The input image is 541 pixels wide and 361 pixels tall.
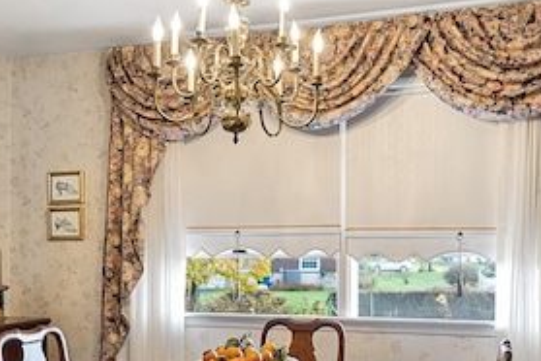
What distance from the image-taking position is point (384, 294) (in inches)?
154

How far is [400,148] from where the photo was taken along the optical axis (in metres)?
3.86

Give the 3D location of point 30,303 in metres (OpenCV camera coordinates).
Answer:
(-1.49, 0.78, 4.67)

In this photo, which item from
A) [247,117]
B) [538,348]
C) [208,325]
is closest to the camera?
[247,117]

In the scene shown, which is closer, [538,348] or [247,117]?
[247,117]

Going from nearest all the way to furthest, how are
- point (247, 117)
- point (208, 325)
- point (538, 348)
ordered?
point (247, 117), point (538, 348), point (208, 325)

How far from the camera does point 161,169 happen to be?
4326 mm

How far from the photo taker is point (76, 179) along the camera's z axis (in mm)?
4594

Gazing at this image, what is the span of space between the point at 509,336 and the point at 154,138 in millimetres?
2229

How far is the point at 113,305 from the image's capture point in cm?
427

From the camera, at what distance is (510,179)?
359 centimetres

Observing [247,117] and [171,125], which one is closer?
[247,117]

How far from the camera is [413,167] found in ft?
12.5

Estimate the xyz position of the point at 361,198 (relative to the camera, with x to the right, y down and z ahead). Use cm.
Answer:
(49, 10, 392)

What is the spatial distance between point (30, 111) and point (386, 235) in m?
2.41

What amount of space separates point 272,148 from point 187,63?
1674mm

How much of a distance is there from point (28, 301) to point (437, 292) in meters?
2.54

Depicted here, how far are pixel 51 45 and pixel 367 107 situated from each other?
1953 mm

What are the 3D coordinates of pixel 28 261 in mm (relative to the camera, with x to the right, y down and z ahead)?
(-1502, 509, 4682)

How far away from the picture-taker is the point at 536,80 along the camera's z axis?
3.49 m

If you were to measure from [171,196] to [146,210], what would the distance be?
0.17 meters

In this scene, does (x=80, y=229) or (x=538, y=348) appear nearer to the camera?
(x=538, y=348)

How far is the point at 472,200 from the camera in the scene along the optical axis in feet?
12.1
